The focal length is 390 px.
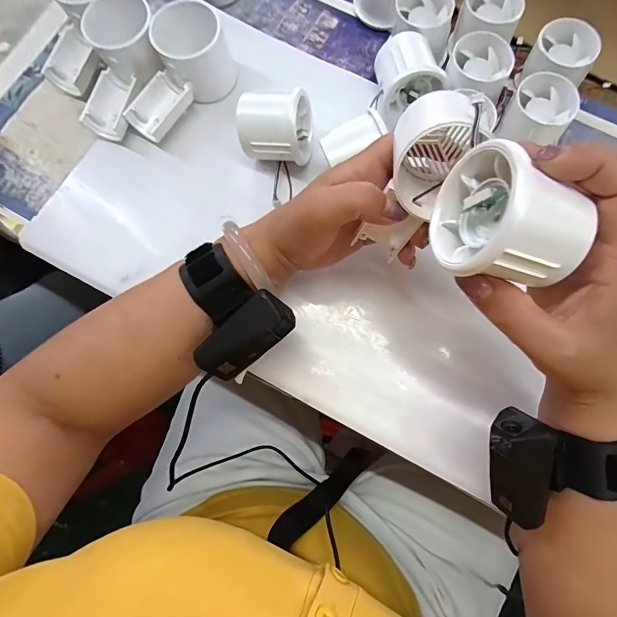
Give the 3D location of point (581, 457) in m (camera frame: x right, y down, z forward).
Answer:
(0.156, 0.086, 0.203)

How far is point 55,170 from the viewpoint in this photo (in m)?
0.398

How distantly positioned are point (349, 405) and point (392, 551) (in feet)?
0.641

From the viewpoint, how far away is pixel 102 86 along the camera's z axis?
0.387 m

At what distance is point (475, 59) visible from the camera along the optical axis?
33.2 cm

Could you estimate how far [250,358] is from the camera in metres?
0.276

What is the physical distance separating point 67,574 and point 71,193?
309mm

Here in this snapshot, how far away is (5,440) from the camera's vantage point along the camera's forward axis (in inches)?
10.44

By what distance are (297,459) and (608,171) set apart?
0.449 meters

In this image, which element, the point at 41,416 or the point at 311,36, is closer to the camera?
the point at 41,416

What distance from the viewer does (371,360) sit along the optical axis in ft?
1.039

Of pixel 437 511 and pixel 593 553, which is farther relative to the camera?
pixel 437 511

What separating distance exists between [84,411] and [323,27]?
406 mm

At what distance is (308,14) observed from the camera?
40.9cm

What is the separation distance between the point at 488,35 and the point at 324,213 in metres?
0.247

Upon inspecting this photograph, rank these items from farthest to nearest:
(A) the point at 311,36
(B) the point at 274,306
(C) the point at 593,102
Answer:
(A) the point at 311,36, (C) the point at 593,102, (B) the point at 274,306

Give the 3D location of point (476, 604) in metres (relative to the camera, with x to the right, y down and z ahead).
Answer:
(0.173, 0.303, 0.372)

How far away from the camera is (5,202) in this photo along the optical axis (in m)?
0.392

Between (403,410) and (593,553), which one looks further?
(403,410)

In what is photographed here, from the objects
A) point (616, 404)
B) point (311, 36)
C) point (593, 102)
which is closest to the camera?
point (616, 404)

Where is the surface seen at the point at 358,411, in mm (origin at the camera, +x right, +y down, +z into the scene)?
(43, 84, 310)

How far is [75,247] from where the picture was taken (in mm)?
371

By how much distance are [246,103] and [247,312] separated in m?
0.179
